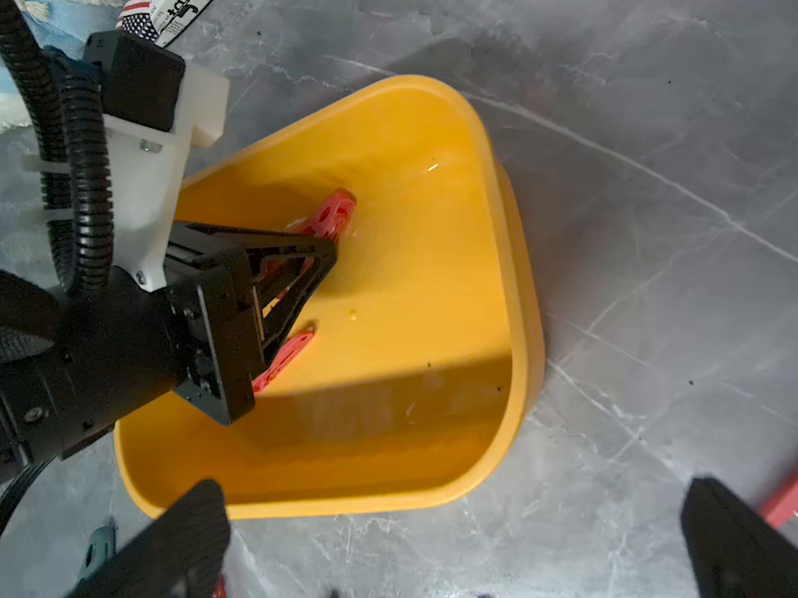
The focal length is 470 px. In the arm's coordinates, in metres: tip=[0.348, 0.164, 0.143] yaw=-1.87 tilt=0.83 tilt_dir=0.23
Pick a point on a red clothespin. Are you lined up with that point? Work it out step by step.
Red clothespin: at (334, 212)
Going straight down, the gripper lands at: (587, 424)
Gap right in the image ~ -0.131 m
Gap up in the image ~ 0.102 m
Image right, in the arm's axes = (cos(yaw), sin(yaw)) = (cos(-1.87), sin(-1.87)) = (-0.295, -0.956)
Image up, in the arm's axes = (-sin(yaw), cos(yaw)) = (0.956, -0.295)
Move = gap right * image right + gap up * image up = -0.131 * (-0.295, -0.956) + 0.102 * (0.956, -0.295) = (0.136, 0.095) m
New position = tip + move = (0.348, 0.164) + (0.136, 0.095) = (0.484, 0.259) m
Length of the move = sqrt(0.136**2 + 0.095**2) = 0.166 m
Lined up (within 0.02 m)? 0.166 >= 0.02, so no
